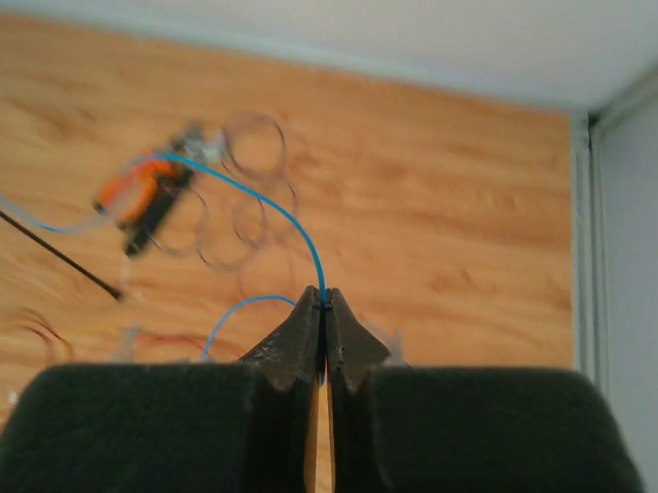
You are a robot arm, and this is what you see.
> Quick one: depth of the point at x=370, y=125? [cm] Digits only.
54.3
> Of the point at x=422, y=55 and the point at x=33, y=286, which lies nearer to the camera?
point at x=33, y=286
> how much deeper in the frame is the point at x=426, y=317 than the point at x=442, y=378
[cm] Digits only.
44.6
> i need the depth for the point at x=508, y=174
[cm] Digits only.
54.0
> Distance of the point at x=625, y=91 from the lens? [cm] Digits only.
54.6
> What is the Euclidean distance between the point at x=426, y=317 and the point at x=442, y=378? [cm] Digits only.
46.6
